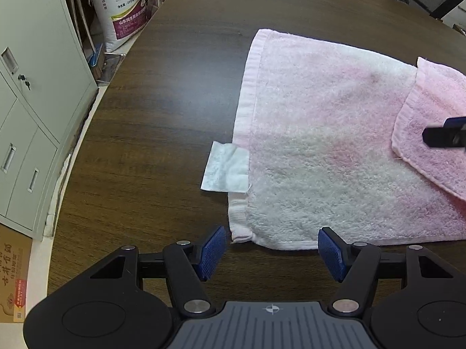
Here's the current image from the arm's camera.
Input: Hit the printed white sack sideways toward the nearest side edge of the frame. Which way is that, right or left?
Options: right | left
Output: left
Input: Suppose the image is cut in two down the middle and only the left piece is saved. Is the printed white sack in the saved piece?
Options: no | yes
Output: yes
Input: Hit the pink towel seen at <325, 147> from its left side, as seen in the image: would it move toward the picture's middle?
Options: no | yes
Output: no
